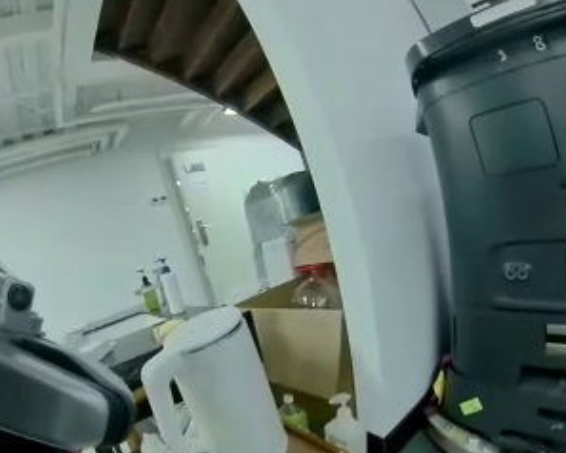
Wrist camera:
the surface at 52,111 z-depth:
7.5 ft
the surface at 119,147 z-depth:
10.3 ft
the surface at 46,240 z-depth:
7.8 ft
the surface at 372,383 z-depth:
2.4 ft
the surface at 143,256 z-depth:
9.8 ft
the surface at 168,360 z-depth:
1.1 ft
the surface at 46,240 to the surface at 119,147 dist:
4.6 ft
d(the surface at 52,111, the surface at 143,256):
5.9 ft
